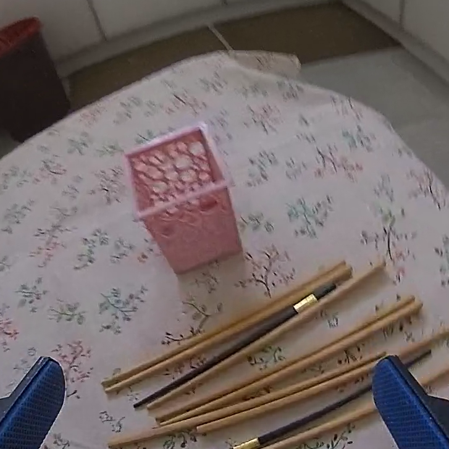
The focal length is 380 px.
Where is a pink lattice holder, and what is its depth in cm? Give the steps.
Pixel: (177, 176)
Opposite edges: (160, 137), (205, 263)
Apparent span = √((205 − 160)² + (263 − 137)²) = 134 px
Actual span ≈ 12.0 cm
Depth = focal length × actual span ÷ apparent span = 380 × 12.0 ÷ 134 = 34.0 cm
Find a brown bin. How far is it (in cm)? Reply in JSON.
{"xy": [9, 73], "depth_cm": 76.6}
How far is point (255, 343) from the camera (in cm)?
30.7
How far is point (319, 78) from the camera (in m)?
0.890
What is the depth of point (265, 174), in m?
0.401
